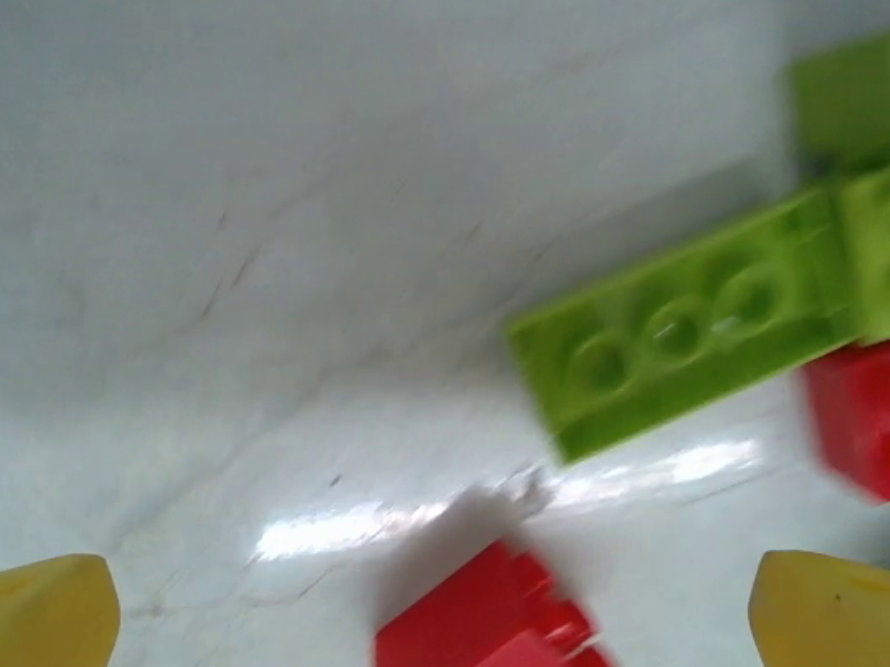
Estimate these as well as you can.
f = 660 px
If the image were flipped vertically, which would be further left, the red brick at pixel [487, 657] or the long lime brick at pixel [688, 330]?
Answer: the red brick
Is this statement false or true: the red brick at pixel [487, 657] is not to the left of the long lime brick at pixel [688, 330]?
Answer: false
